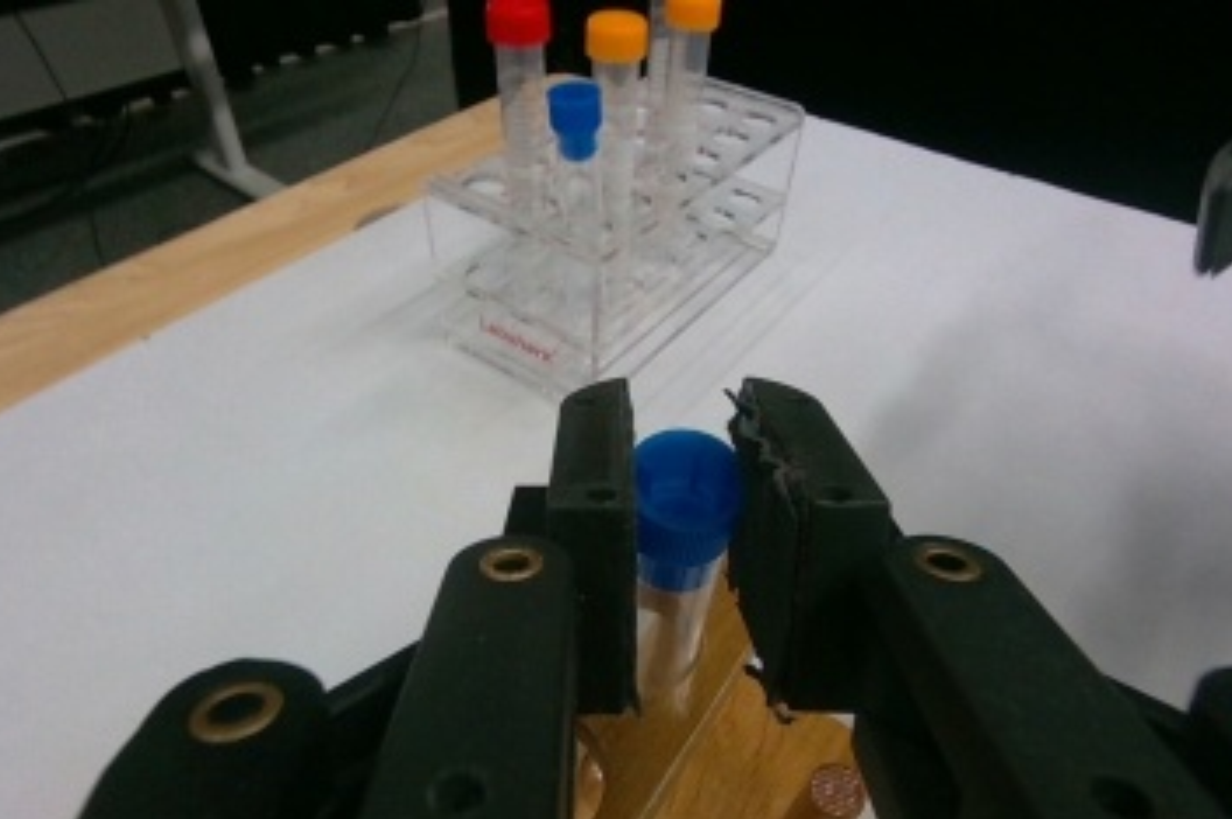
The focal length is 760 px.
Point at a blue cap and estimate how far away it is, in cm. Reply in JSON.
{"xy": [687, 477], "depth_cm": 9.0}
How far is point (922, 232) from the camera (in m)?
0.41
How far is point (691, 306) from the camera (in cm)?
34.8
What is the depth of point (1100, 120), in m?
0.65
